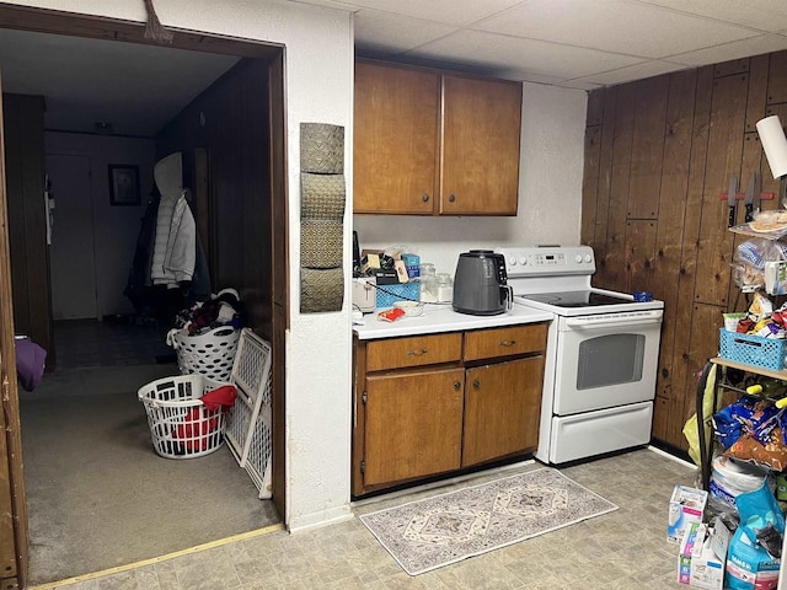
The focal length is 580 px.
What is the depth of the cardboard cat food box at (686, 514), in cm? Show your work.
Opposite edges: (691, 487), (677, 544)
Actual span ≈ 24.1 cm
Span in pixels = sqrt((691 - 677)^2 + (544 - 487)^2) = 59 px
Depth = focal length * actual span / span in pixels = 580 * 24.1 / 59 = 236.9 cm
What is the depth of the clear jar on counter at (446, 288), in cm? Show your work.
Opposite edges: (445, 272), (445, 303)
Actual span ≈ 17.3 cm
Span in pixels = 303 - 272 = 31 px
Depth = focal length * actual span / span in pixels = 580 * 17.3 / 31 = 323.7 cm
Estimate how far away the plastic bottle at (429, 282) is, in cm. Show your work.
Opposite edges: (428, 263), (429, 303)
Actual span ≈ 22.5 cm
Span in pixels = sqrt((429 - 428)^2 + (303 - 263)^2) = 40 px
Depth = focal length * actual span / span in pixels = 580 * 22.5 / 40 = 326.2 cm
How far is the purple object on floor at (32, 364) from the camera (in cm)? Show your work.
Opposite edges: (28, 337), (30, 391)
Actual span ≈ 24.7 cm
Span in pixels = sqrt((30 - 28)^2 + (391 - 337)^2) = 54 px
Depth = focal length * actual span / span in pixels = 580 * 24.7 / 54 = 265.3 cm
